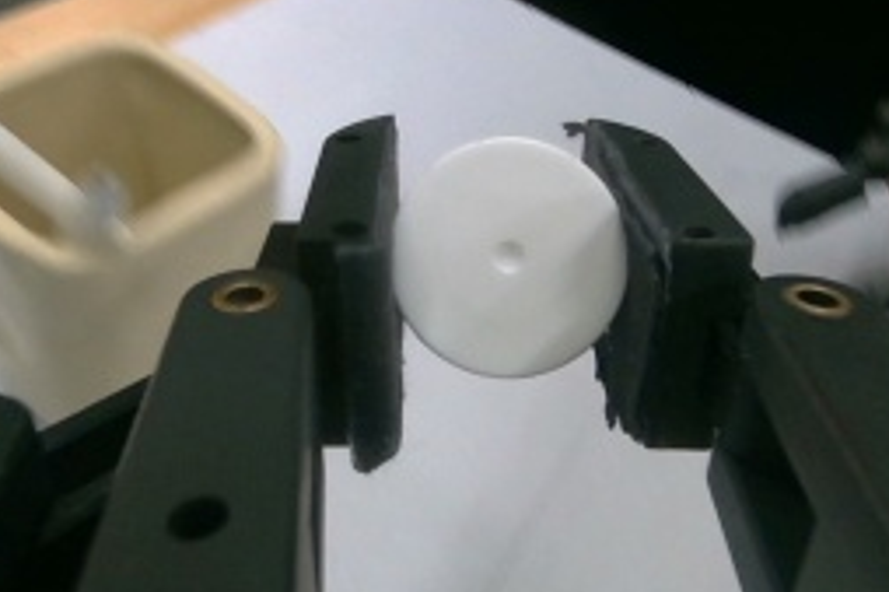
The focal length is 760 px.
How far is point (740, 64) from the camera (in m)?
0.809
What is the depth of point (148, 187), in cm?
27.1
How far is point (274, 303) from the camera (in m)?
0.078
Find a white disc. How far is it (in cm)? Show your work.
Location: (512, 250)
Endpoints: (511, 138), (511, 376)
Span in pixels = 376 − 138 = 238 px
True span ≈ 3.1 cm
Distance from the camera = focal length × true span / span in pixels = 760 × 3.1 / 238 = 9.9 cm
